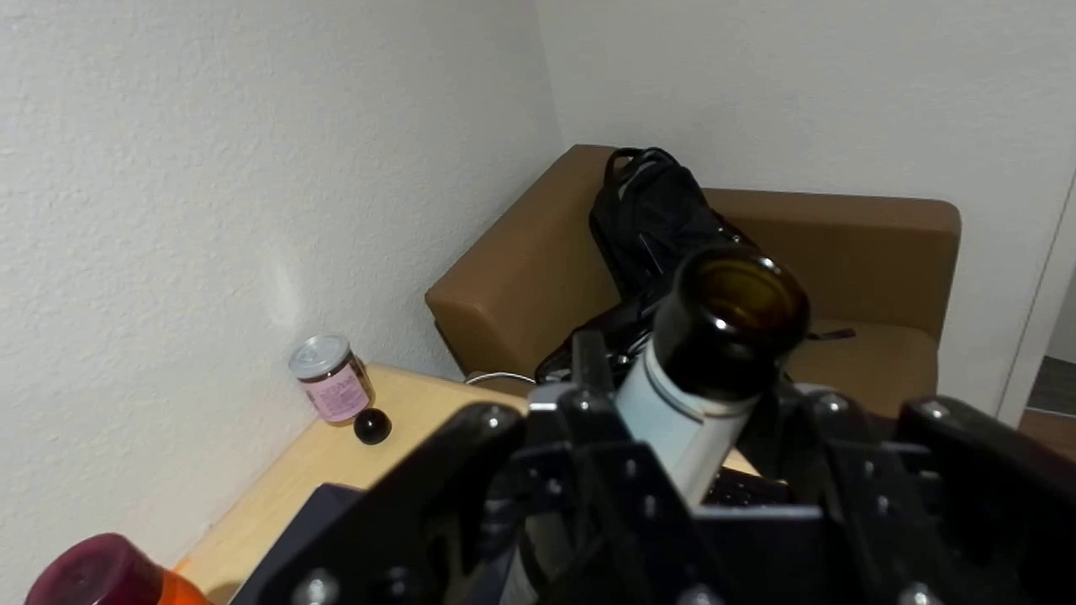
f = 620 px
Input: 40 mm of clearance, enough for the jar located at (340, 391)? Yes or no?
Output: No
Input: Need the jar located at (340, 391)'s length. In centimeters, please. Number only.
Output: 13.0
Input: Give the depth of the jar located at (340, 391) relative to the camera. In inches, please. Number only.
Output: 34.3
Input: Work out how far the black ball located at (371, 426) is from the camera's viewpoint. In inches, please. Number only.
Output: 33.9
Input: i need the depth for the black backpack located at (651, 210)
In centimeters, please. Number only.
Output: 113.3
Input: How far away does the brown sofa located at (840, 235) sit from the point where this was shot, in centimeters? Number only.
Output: 120.7
